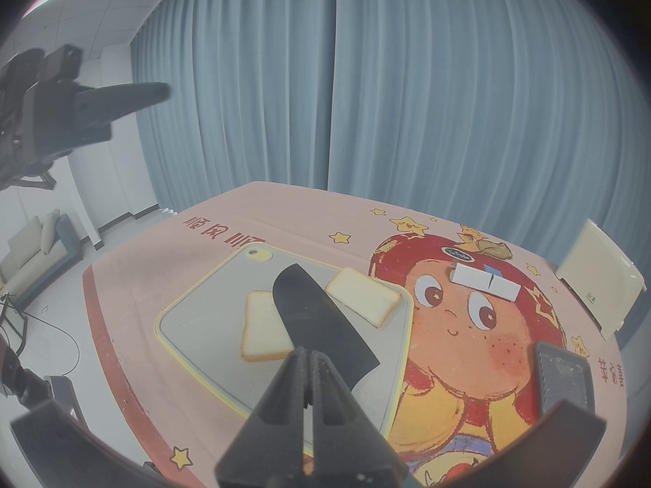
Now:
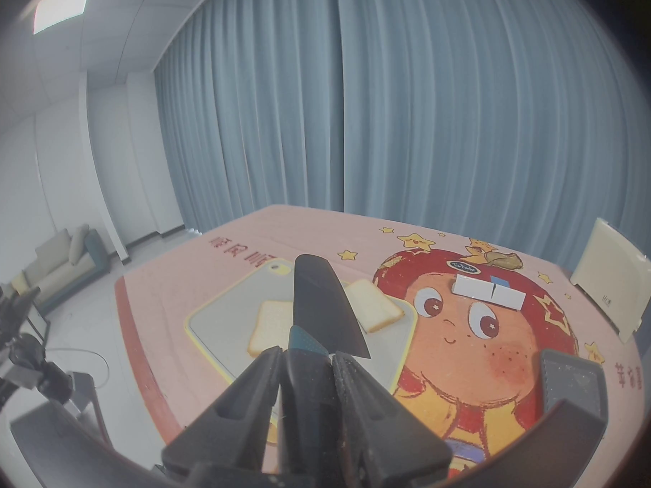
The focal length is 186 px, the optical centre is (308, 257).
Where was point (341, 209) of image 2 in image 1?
[325, 187]
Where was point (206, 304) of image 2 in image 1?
[183, 296]
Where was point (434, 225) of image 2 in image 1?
[419, 208]
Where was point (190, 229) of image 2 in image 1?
[164, 208]
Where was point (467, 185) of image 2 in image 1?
[455, 171]
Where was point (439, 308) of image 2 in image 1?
[439, 297]
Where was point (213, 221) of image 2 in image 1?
[189, 199]
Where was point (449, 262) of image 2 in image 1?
[444, 248]
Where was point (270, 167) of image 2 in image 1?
[250, 142]
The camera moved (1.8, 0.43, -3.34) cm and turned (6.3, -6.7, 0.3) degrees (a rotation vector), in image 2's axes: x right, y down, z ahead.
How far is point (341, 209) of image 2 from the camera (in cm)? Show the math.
Same point in image 1: (325, 187)
Lens distortion: small
Corrected for the turn = (325, 187) rotated by (-6.3, 6.7, -0.3) degrees = (346, 208)
Disparity in x = 346 - 341 = 5 px, too small to triangulate
Depth ~ 108.9 cm
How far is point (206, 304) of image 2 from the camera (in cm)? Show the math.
Same point in image 1: (183, 296)
Lens distortion: too large to triangulate
Depth ~ 25.3 cm
